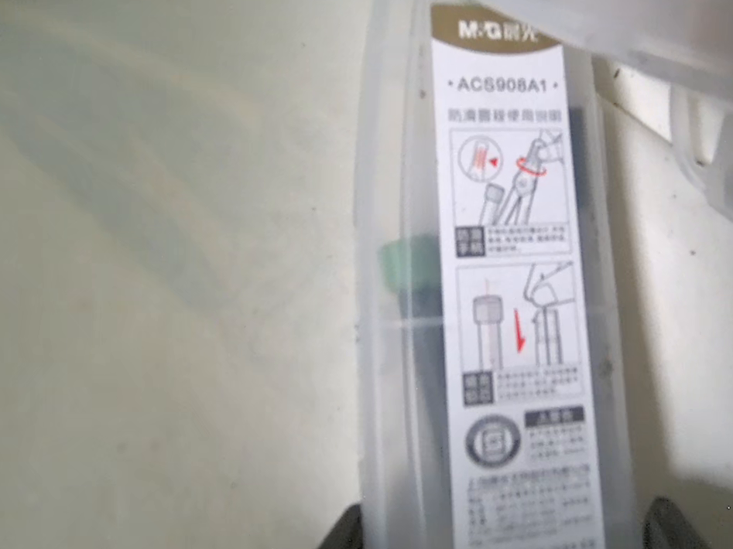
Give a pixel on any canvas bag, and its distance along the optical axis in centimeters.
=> No canvas bag in this image
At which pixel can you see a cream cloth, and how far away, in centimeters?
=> Not in frame
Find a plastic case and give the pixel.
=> (502, 306)
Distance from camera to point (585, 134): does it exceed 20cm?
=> No
